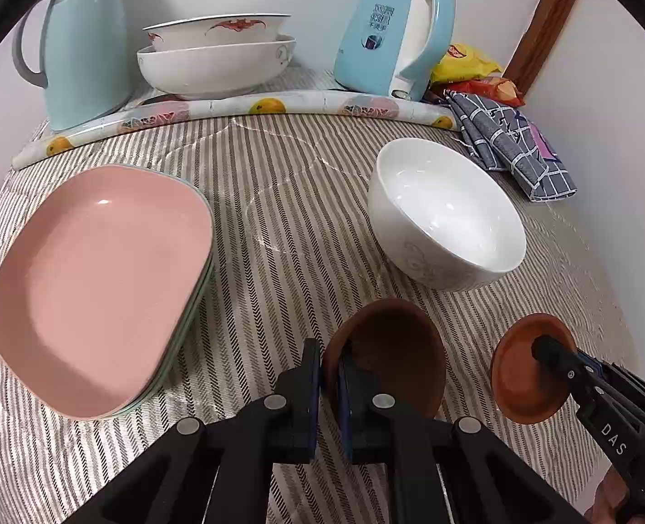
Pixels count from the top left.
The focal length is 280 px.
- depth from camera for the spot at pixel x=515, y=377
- Approx. 140 mm
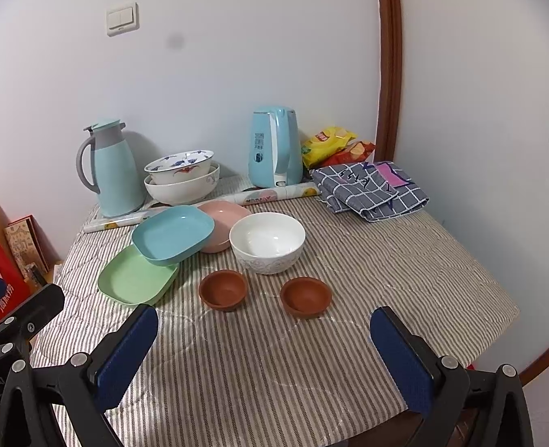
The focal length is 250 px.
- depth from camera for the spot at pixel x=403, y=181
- Approx. 606 mm
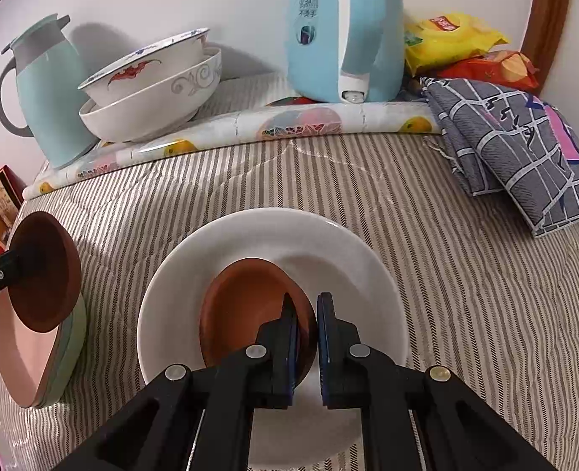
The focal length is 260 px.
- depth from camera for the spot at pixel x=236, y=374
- Approx. 67 mm
